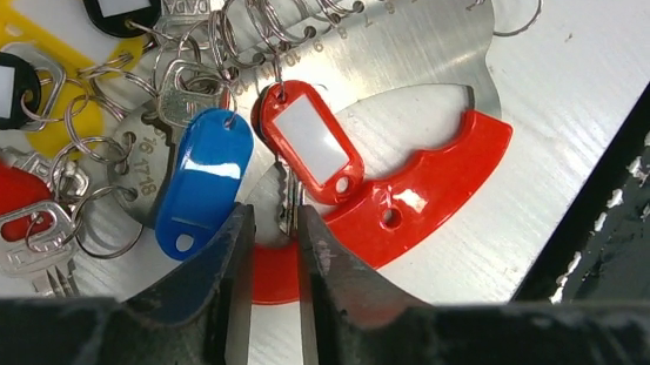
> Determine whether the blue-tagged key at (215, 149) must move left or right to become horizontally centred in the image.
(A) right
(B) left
A
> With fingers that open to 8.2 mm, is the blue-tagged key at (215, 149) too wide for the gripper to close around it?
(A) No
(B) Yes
B
